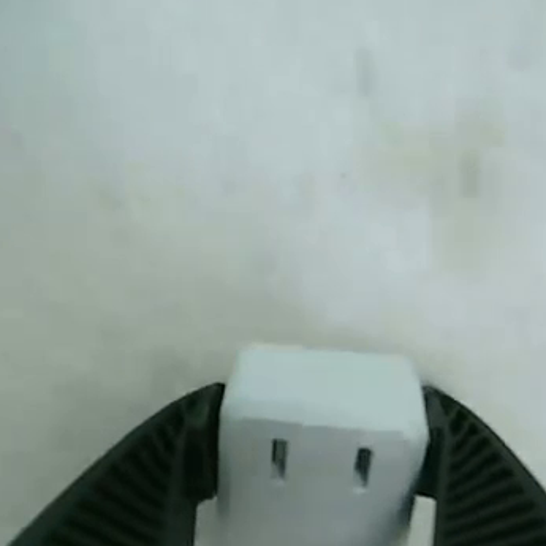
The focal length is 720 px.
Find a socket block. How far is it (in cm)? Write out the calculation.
Position in the image: (315, 481)
Edges: (217, 496), (411, 512)
Apparent size = sqrt((411 - 217)^2 + (512 - 496)^2) = 195 px
Actual size: about 3.3 cm
Depth = focal length * actual size / apparent size = 720 * 3.3 / 195 = 12.2 cm
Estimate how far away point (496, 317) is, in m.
0.127
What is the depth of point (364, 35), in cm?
11.7
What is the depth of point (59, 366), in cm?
15.0
